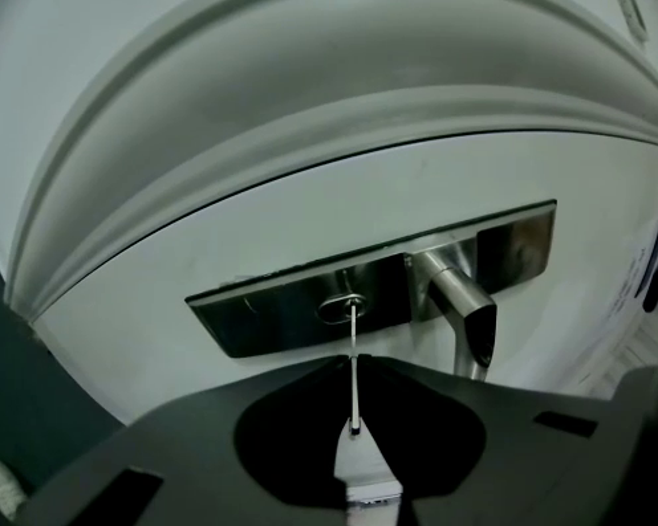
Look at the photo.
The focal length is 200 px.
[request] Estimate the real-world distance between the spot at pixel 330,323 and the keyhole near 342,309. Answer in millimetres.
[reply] 16 mm
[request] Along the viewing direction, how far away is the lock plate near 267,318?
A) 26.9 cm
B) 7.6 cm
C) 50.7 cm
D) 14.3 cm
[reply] D
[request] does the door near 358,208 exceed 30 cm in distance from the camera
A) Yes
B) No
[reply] B
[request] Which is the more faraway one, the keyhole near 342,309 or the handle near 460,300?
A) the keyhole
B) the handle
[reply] A
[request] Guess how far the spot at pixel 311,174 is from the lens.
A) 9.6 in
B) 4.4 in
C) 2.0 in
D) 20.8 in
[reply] B
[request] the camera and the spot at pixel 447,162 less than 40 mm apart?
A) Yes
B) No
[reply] B
